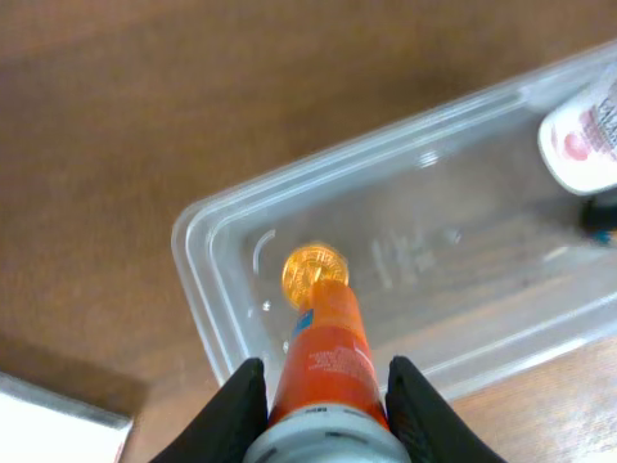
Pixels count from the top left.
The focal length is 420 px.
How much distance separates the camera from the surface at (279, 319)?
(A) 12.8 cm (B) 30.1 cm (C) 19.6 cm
B

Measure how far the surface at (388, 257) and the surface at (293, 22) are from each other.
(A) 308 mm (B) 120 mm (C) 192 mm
C

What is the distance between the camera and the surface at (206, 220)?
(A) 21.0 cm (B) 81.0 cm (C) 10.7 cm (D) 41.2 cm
A

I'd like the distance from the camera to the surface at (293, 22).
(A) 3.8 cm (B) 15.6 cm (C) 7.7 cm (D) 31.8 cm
D

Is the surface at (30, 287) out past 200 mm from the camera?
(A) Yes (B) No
A

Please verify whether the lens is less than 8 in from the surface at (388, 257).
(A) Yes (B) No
B

